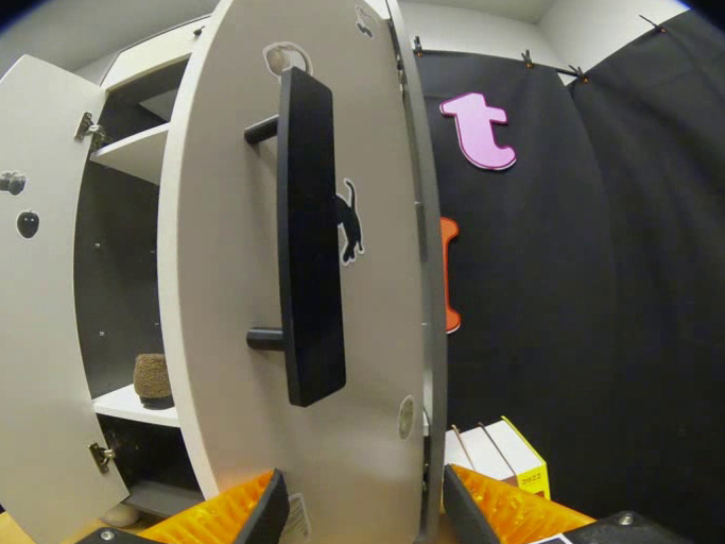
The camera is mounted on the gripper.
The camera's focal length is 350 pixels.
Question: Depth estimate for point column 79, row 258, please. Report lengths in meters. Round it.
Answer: ~0.42 meters

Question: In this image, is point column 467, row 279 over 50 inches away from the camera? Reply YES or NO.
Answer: NO

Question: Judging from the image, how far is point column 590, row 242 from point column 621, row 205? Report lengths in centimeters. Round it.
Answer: ~19 centimeters

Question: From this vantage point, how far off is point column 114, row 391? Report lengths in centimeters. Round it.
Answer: ~46 centimeters

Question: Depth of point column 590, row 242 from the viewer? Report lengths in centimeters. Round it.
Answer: ~74 centimeters

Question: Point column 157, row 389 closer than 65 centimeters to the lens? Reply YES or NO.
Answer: YES

